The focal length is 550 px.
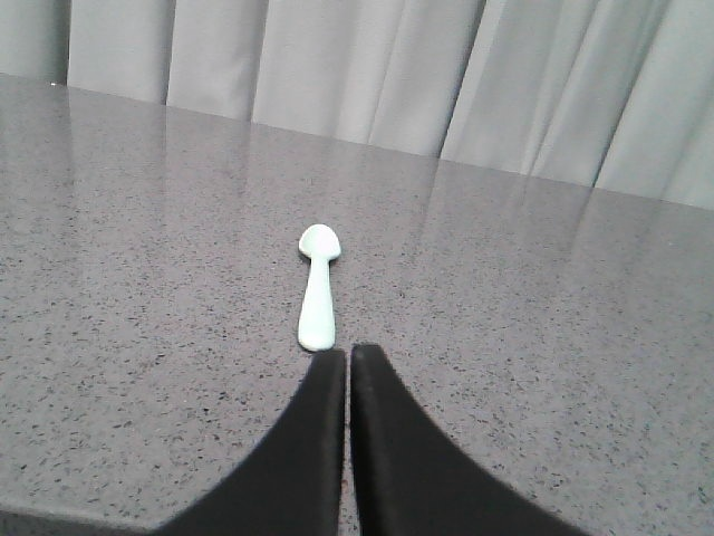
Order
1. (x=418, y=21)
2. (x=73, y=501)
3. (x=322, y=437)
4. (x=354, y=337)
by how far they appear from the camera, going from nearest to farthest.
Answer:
(x=322, y=437) < (x=73, y=501) < (x=354, y=337) < (x=418, y=21)

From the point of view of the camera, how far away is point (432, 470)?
0.07 meters

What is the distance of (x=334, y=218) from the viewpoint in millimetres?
508

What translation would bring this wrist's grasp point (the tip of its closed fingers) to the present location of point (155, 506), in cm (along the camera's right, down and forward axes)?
(-7.0, 6.8, 9.0)

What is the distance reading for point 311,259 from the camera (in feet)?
1.31

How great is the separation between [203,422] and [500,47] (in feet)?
2.10

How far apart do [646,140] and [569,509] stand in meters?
0.67

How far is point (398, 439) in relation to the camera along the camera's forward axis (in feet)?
0.27

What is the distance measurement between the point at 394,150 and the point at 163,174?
1.185 ft

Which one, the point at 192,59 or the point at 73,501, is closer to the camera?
the point at 73,501

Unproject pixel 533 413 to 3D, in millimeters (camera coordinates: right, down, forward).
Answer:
(103, 91, 302)

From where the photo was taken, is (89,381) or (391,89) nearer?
(89,381)

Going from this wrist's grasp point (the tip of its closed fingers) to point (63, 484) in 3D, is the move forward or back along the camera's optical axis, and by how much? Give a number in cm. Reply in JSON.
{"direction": "forward", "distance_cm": 9.1}

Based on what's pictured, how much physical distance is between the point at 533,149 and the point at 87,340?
67.1 cm

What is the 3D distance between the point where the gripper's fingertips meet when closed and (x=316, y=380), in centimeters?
2.1

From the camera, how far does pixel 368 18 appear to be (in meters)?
0.73

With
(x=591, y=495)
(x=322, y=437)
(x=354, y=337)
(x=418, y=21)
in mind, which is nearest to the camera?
(x=322, y=437)

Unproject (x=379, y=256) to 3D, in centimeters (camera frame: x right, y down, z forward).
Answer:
(3.0, 0.9, 45.0)

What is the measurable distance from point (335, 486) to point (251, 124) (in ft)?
2.41

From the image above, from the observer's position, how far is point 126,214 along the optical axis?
433 millimetres

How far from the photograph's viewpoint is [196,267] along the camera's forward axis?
1.243 ft

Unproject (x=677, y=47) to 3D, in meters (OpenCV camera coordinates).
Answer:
(0.431, -0.255, 0.720)

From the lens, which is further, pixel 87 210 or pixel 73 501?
pixel 87 210

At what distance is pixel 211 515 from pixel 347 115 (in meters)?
0.76

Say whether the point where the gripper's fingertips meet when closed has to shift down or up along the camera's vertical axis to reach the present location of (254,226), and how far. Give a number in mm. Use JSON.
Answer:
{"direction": "up", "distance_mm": 46}

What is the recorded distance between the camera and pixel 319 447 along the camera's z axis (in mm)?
79

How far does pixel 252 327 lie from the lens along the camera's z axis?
325 millimetres
